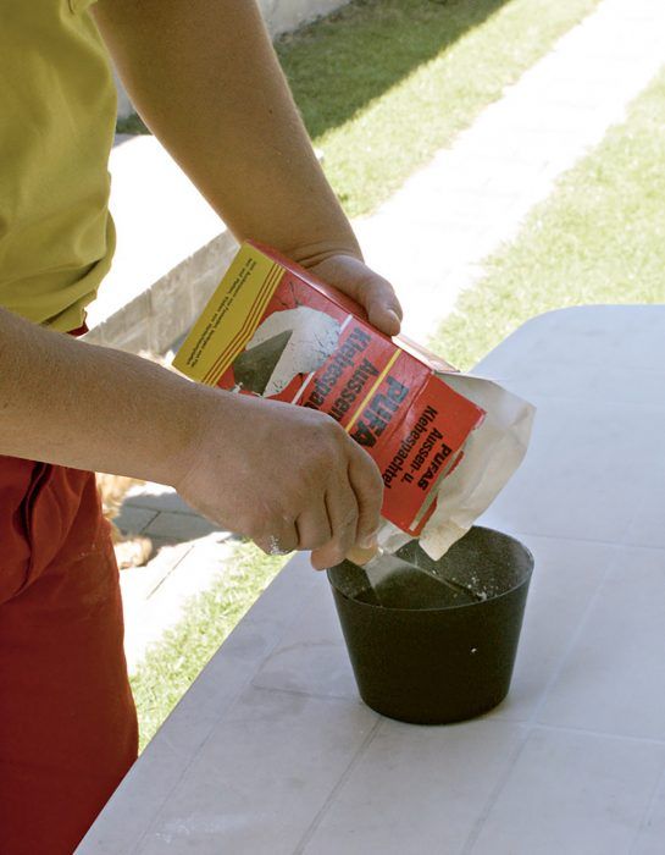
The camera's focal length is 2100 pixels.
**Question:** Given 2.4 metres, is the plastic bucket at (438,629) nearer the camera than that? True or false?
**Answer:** True

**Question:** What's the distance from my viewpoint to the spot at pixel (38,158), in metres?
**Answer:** 1.55 metres

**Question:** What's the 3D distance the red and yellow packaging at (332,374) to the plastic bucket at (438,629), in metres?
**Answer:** 0.19 metres

